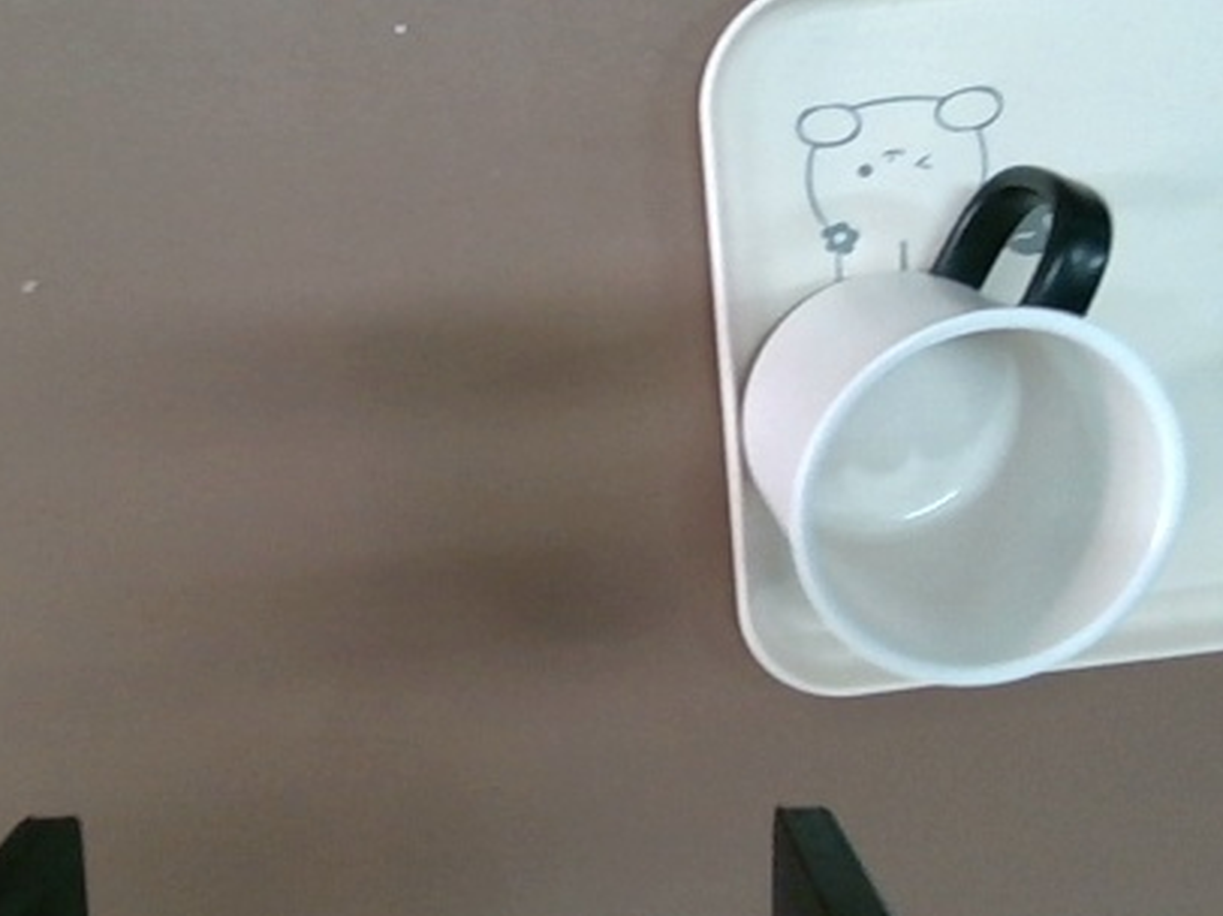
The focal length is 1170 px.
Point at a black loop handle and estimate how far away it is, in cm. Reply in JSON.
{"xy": [1073, 263], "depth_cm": 27.3}
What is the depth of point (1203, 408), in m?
0.36
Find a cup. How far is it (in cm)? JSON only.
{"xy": [965, 459], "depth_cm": 36.2}
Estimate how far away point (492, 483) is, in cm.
36.2
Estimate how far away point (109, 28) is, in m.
0.33
